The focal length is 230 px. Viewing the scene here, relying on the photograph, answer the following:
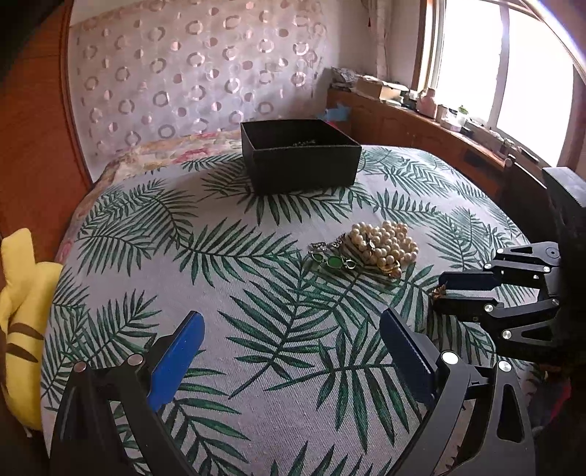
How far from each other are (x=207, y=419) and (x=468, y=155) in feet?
4.921

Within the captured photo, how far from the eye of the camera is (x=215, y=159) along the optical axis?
32.0 centimetres

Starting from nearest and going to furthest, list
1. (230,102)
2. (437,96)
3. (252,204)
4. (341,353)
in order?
1. (341,353)
2. (252,204)
3. (437,96)
4. (230,102)

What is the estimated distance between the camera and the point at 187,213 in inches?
8.86

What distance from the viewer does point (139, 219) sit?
0.217 meters

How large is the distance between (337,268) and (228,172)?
0.669 ft

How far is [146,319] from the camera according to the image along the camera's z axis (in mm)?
138

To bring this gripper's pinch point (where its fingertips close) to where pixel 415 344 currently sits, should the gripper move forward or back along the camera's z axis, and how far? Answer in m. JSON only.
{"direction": "back", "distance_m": 0.056}

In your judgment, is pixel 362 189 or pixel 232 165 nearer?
pixel 362 189

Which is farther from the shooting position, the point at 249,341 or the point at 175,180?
the point at 175,180

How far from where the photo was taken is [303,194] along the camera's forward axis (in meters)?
0.256

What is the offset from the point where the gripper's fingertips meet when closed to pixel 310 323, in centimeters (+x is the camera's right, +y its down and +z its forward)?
(1.2, 1.6, 1.8)

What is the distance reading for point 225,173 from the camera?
0.946 feet

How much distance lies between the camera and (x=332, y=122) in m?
1.690

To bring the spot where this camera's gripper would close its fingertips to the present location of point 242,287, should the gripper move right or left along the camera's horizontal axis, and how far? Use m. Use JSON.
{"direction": "left", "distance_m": 0.038}

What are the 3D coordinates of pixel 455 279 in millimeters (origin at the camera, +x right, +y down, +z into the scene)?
(140, 26, 157)

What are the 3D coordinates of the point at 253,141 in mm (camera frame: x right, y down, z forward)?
(-58, -160, 304)

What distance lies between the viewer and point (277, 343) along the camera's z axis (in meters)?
0.137

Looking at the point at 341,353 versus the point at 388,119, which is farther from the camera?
the point at 388,119

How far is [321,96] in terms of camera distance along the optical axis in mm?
1890

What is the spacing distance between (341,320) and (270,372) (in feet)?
0.200

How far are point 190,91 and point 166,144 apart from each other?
2.587 feet

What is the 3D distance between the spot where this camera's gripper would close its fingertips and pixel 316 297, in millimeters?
37

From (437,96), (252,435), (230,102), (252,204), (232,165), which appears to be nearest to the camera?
(252,435)

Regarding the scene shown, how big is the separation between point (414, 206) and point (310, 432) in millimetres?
269

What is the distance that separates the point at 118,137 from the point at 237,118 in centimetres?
114.4

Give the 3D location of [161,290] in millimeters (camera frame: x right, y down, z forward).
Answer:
(-106, 33, 157)
